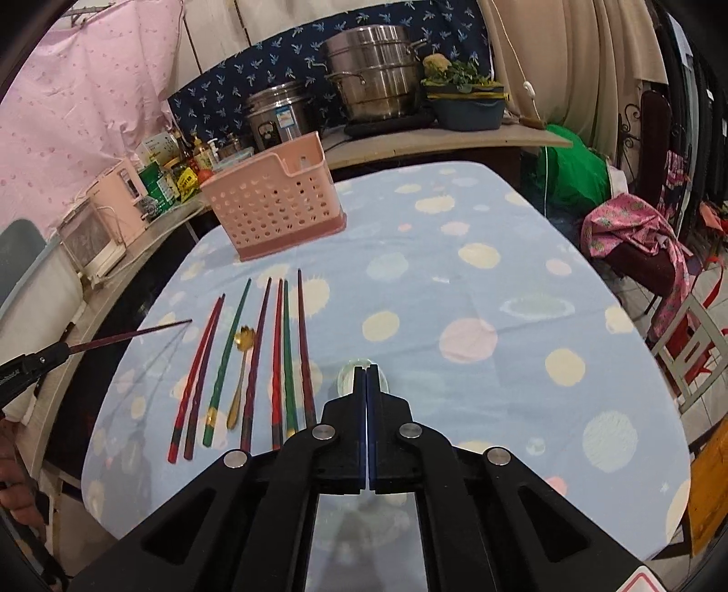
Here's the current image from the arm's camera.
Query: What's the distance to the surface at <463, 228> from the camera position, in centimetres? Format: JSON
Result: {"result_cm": 33.5}
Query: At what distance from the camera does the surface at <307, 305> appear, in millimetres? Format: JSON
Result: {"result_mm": 306}
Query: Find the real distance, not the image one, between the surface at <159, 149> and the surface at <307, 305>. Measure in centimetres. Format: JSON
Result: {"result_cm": 126.3}
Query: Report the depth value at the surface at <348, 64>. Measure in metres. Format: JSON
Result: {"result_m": 0.596}
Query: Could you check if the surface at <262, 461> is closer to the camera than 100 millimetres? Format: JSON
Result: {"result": true}
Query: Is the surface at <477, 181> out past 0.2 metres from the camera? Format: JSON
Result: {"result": true}
